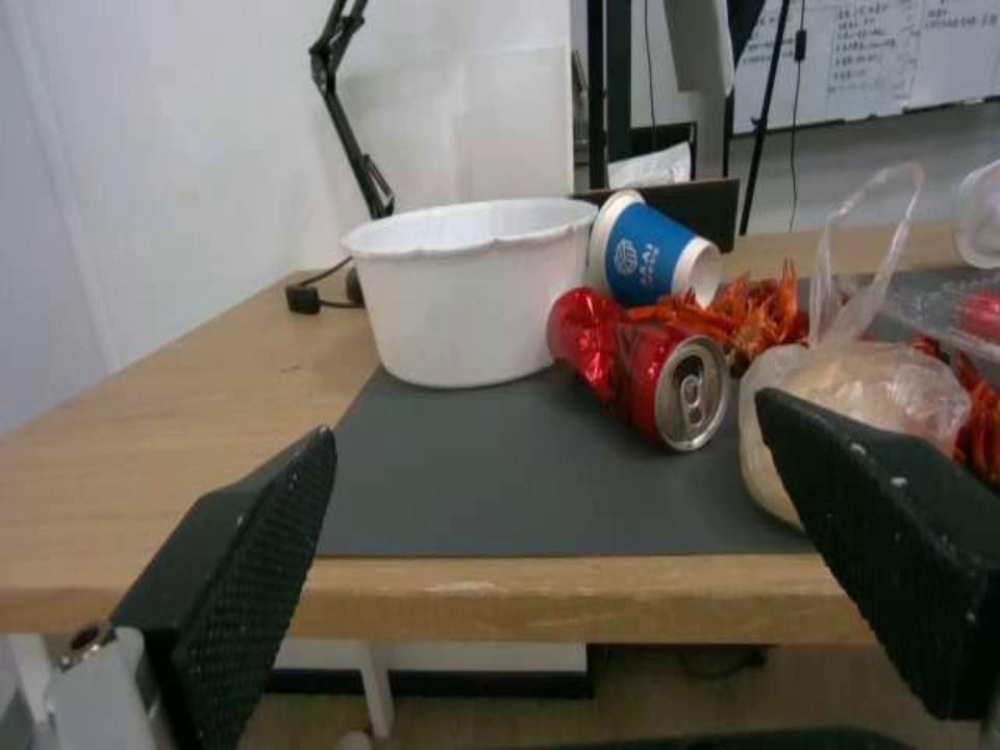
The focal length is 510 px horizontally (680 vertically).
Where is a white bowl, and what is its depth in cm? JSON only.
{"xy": [464, 279], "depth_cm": 36.5}
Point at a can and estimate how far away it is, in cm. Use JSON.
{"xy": [675, 371], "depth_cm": 29.0}
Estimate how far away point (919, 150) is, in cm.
249.9
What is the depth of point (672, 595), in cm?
21.1
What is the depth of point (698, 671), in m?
1.175
